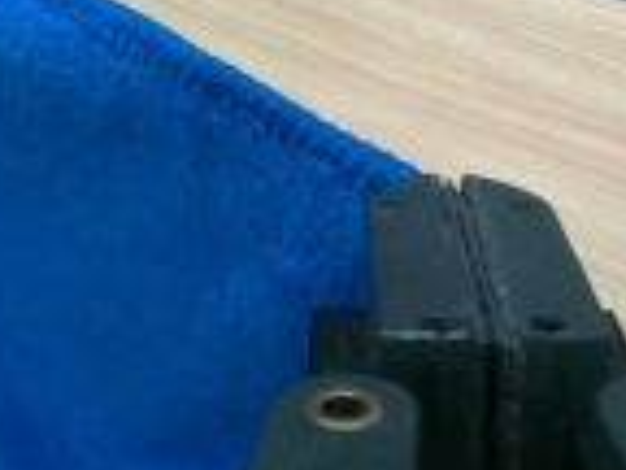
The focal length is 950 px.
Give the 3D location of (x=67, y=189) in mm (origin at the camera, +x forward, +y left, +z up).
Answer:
(167, 42, 8)

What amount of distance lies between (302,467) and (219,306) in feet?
0.28

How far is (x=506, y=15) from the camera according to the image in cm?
47.3

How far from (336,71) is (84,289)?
293 millimetres

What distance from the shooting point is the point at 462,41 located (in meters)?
0.46

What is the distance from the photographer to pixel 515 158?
396 mm

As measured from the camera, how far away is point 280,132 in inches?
4.98

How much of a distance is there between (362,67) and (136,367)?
0.30 meters

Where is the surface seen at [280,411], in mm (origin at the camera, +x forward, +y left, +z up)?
(69, 2, -13)

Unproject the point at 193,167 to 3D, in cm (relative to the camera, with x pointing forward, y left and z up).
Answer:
(14.0, 1.7, 1.0)

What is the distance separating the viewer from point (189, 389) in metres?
0.17

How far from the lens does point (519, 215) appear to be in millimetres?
100

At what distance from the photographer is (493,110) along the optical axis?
0.42 m

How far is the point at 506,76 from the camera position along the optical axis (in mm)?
436

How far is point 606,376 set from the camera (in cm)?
7.8

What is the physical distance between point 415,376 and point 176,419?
10.3cm
